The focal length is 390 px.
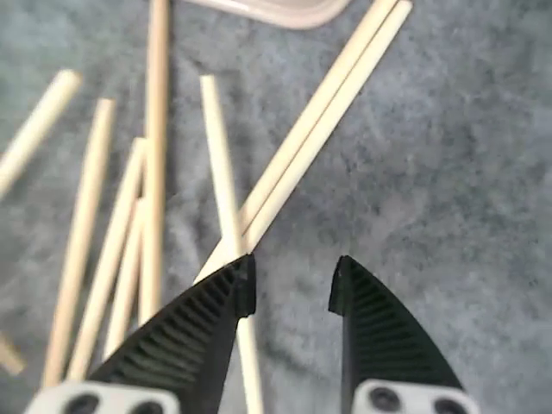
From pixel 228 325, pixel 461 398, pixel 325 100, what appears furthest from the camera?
pixel 325 100

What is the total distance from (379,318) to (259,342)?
62mm

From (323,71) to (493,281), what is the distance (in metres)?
0.094

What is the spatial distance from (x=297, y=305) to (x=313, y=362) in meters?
0.024

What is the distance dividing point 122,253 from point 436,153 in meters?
0.115

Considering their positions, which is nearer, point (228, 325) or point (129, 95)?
point (228, 325)

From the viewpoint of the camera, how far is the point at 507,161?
130 millimetres

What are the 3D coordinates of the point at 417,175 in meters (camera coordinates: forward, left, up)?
(0.132, -0.045, 0.011)

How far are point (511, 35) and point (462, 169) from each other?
1.72 inches

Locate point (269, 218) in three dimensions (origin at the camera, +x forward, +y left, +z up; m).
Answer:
(0.136, 0.005, -0.004)

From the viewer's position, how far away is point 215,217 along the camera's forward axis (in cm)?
13.8

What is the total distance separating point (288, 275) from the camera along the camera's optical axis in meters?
0.141

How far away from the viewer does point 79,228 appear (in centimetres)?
13.7

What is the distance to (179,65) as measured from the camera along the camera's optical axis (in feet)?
0.422

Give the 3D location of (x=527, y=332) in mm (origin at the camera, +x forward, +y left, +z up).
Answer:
(142, -88, -45)

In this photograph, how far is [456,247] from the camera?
0.136 metres

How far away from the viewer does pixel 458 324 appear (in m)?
0.142

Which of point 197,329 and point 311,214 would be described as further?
point 311,214

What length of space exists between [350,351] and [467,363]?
8.1 centimetres

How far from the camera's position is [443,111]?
0.418ft

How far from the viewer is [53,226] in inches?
5.54

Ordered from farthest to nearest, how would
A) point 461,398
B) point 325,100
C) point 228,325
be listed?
point 325,100, point 228,325, point 461,398

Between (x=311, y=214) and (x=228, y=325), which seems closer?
(x=228, y=325)
